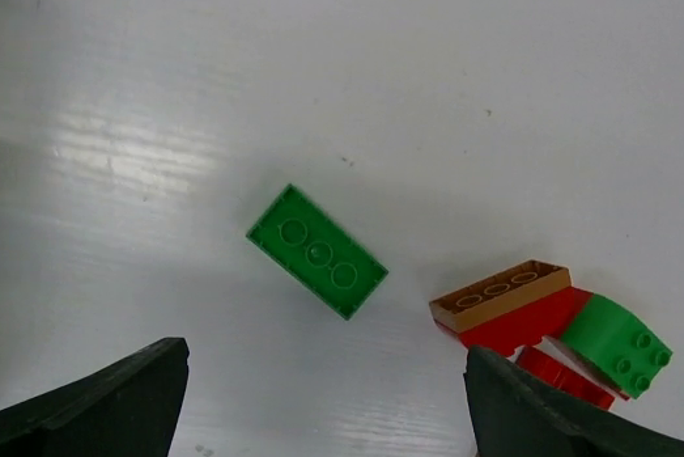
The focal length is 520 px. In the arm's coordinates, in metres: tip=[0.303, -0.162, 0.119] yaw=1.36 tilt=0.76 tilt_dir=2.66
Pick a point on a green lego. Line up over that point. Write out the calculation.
Green lego: at (607, 334)
Spot straight below the gripper: (278, 296)
Gap right in the picture ≈ 0.161 m
Gap up in the picture ≈ -0.018 m
Picture right, in the arm's axes = (cos(yaw), sin(yaw)) = (cos(1.36), sin(1.36)) = (0.209, 0.978)
Picture up, in the arm's axes = (-sin(yaw), cos(yaw)) = (-0.978, 0.209)
Move = gap right · picture right + gap up · picture up = 0.161 · (0.209, 0.978) + (-0.018) · (-0.978, 0.209) = (0.051, 0.154) m
Target = tip + move = (0.303, -0.162) + (0.051, 0.154) = (0.354, -0.008) m
Distance to move = √(0.051² + 0.154²) = 0.162 m
Lined up to begin with (within 0.02 m)? 0.162 ≥ 0.02, so no
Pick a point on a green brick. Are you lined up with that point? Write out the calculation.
Green brick: at (296, 233)
Spot straight below the gripper: (278, 296)
Gap right in the picture ≈ 0.008 m
Gap up in the picture ≈ 0.031 m
Picture right, in the arm's axes = (cos(yaw), sin(yaw)) = (cos(1.36), sin(1.36)) = (0.209, 0.978)
Picture up, in the arm's axes = (-sin(yaw), cos(yaw)) = (-0.978, 0.209)
Move = gap right · picture right + gap up · picture up = 0.008 · (0.209, 0.978) + 0.031 · (-0.978, 0.209) = (-0.029, 0.014) m
Target = tip + move = (0.303, -0.162) + (-0.029, 0.014) = (0.274, -0.148) m
Distance to move = √((-0.029)² + 0.014²) = 0.032 m
Lined up (within 0.02 m)? 0.032 ≥ 0.02, so no
